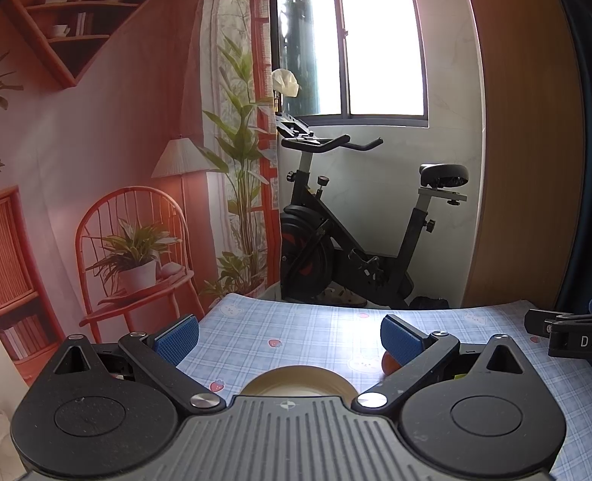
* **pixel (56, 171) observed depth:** 53.5 cm
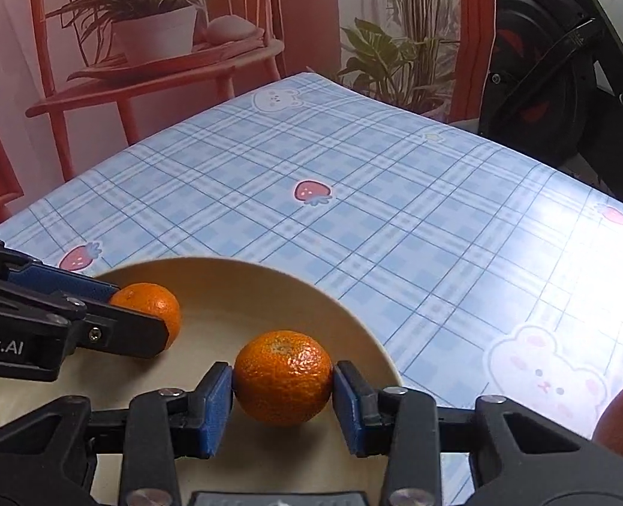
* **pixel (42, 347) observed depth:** 10.6 cm
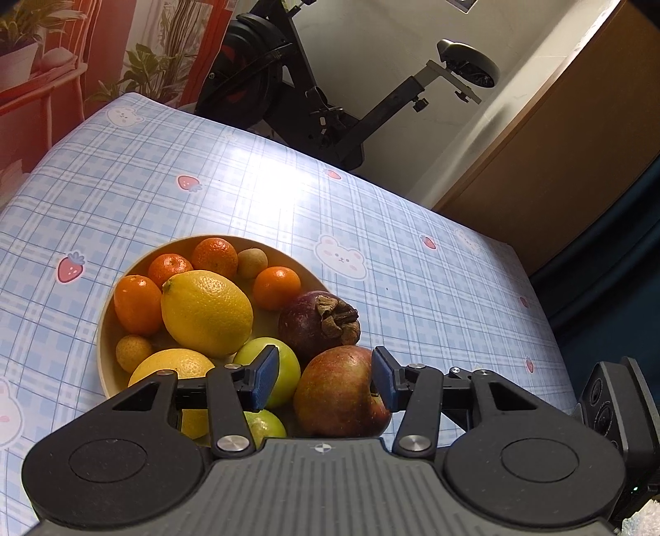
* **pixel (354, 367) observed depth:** 16.0 cm
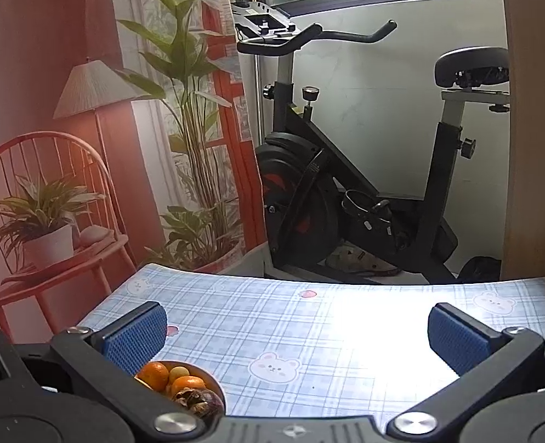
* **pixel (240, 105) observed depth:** 128.2 cm
